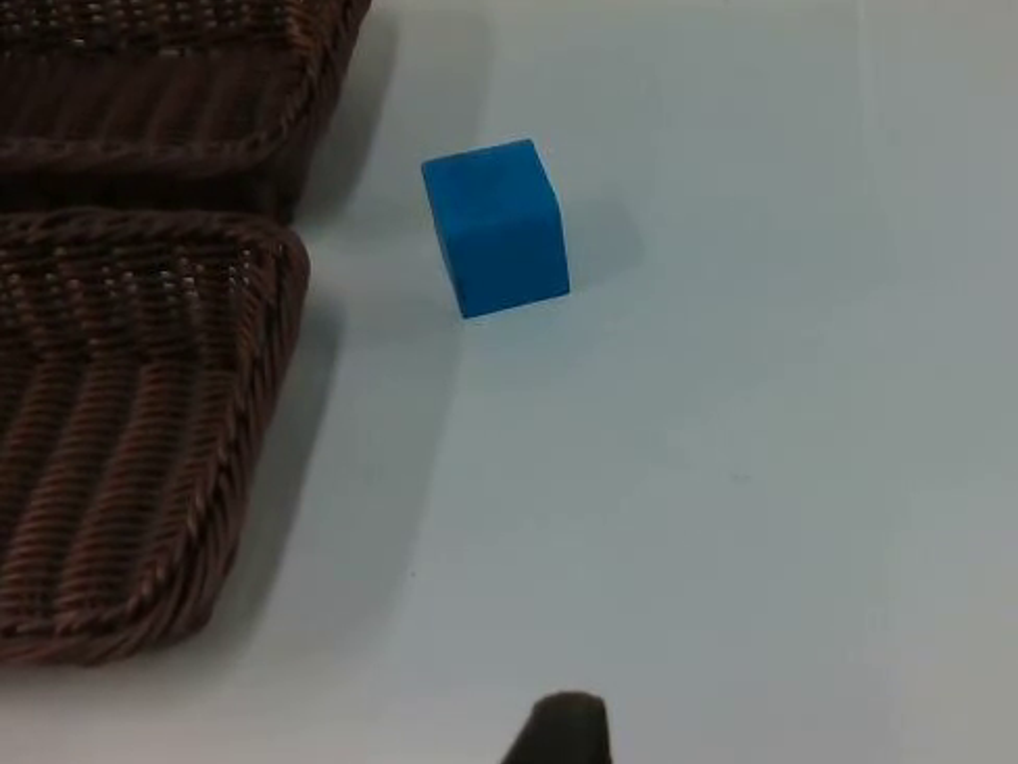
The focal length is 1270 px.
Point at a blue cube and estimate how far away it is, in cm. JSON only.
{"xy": [493, 199], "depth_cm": 52.2}
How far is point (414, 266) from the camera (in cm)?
57.1
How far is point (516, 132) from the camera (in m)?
0.63
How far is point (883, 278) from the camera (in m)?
0.56
